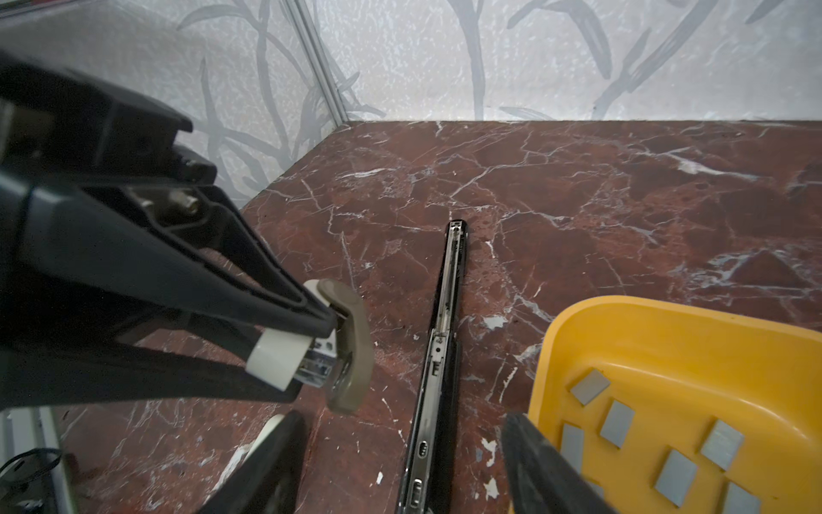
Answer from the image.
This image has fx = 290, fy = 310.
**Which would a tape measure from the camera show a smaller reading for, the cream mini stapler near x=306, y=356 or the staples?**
The cream mini stapler

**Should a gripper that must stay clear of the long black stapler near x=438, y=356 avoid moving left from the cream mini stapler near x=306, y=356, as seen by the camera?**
No

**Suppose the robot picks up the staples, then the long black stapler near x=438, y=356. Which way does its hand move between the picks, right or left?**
Left

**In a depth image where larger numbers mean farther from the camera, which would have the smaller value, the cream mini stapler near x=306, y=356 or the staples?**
The cream mini stapler

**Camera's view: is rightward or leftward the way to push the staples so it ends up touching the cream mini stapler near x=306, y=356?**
Leftward

